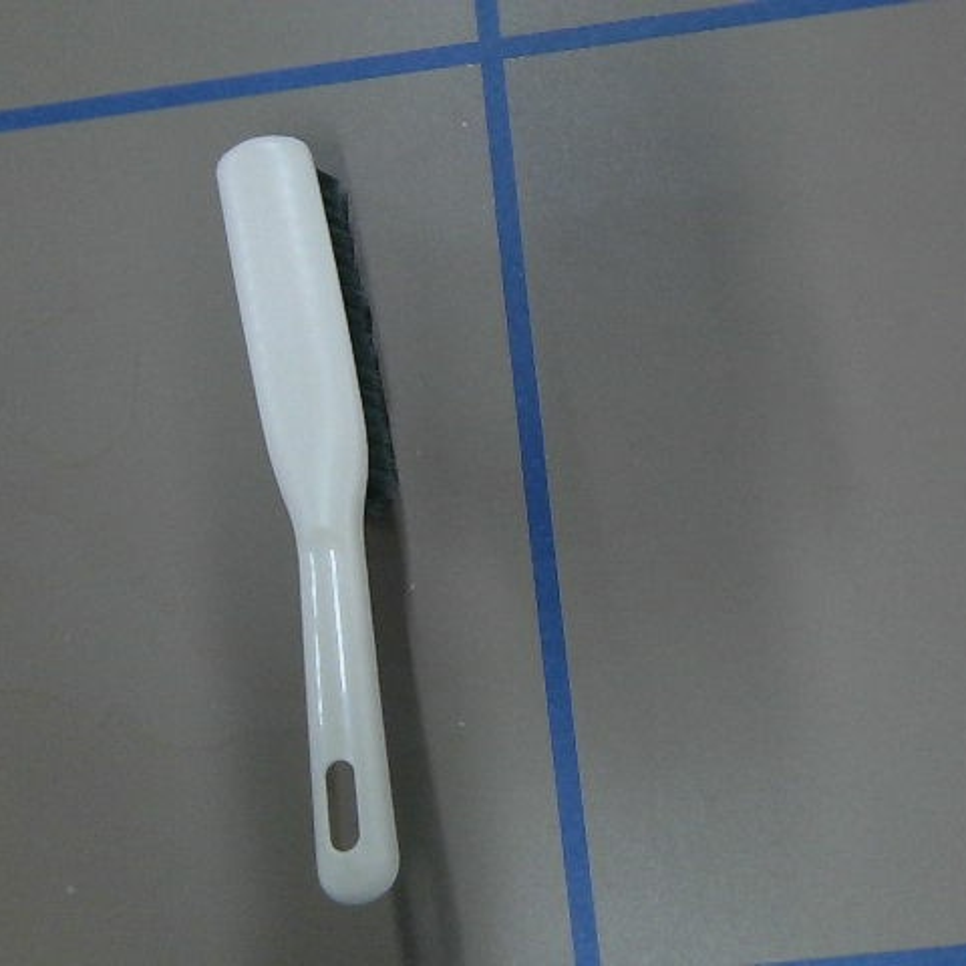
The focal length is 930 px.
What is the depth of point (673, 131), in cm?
40.3
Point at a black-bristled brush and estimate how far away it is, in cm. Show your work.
Pixel: (302, 300)
Edges: (280, 138), (388, 887)
Span in pixels = sqrt((388 - 280)**2 + (887 - 138)**2) = 757 px
Actual span ~ 27.1 cm
Distance from the camera = focal length * actual span / span in pixels = 930 * 27.1 / 757 = 33.3 cm
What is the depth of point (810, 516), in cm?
38.3
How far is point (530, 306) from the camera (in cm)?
39.9
